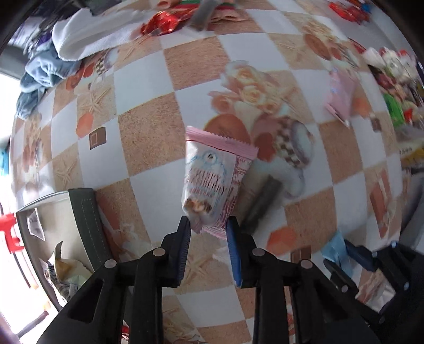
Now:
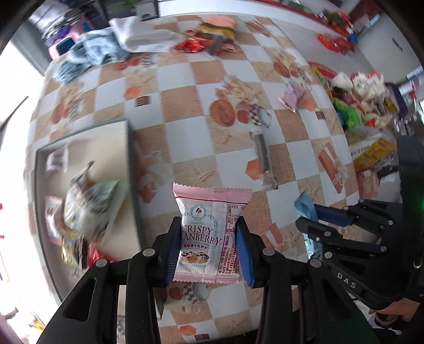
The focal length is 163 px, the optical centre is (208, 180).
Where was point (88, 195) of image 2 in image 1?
[66, 295]
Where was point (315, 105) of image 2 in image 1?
[369, 107]
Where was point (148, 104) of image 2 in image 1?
[105, 142]
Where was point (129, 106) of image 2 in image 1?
[83, 149]
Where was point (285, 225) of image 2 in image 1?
hidden
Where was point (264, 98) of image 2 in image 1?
[300, 102]
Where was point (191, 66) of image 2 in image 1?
[165, 55]
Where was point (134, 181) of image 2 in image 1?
hidden
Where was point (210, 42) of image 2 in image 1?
[194, 12]
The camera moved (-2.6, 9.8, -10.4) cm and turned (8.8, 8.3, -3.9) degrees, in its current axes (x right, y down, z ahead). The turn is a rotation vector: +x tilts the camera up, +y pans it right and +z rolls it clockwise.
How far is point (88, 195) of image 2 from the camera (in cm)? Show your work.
Same point in image 1: (66, 295)
Lens distortion: too large to triangulate
Depth by eye ≈ 14.6 cm
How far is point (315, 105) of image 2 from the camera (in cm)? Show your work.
Same point in image 1: (369, 107)
Lens distortion: too large to triangulate
Depth by eye ≈ 26.7 cm
